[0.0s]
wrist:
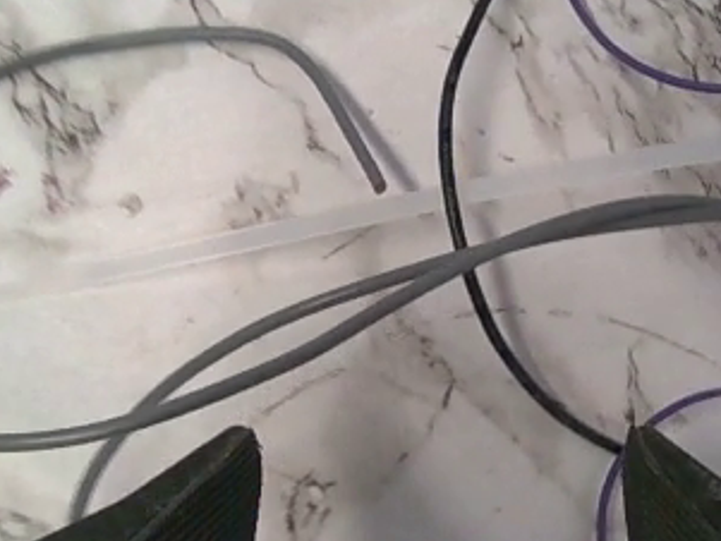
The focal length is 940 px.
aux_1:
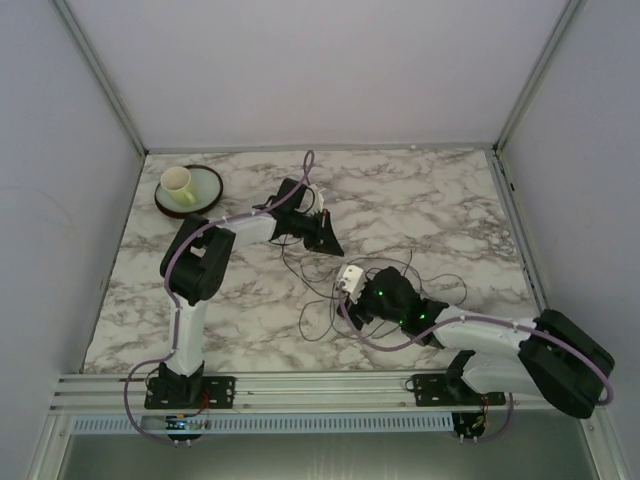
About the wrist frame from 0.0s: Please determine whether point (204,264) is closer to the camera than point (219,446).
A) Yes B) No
B
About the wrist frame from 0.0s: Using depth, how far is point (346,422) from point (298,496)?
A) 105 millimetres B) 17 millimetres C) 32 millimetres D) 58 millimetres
B
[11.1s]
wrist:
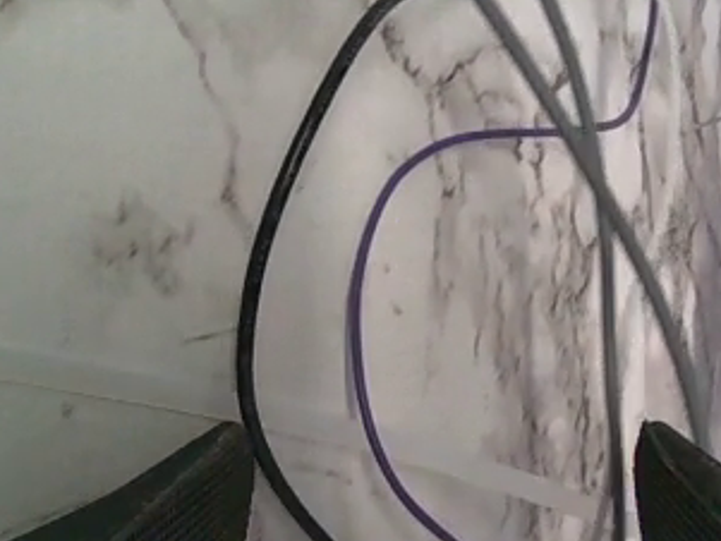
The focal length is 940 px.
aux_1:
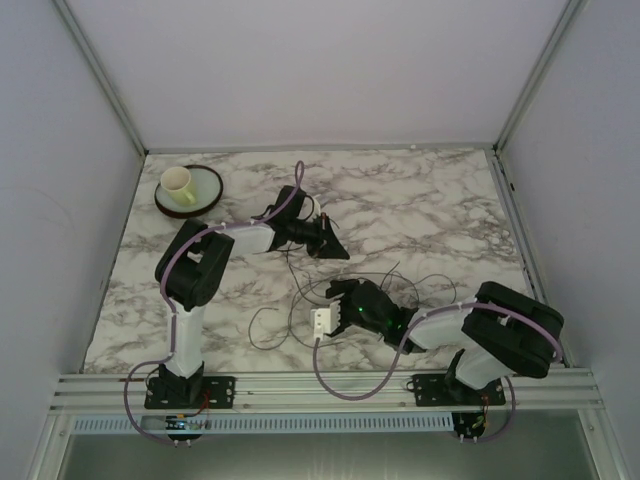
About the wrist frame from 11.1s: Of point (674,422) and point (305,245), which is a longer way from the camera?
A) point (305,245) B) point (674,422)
B
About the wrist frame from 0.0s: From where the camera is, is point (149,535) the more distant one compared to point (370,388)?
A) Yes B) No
B
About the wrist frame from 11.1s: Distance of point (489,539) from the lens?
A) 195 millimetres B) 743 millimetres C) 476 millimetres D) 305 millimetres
A
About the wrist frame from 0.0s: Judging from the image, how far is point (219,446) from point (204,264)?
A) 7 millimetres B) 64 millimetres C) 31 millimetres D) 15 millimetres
B
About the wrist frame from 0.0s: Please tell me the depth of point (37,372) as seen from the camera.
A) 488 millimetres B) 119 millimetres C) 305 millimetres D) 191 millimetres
D
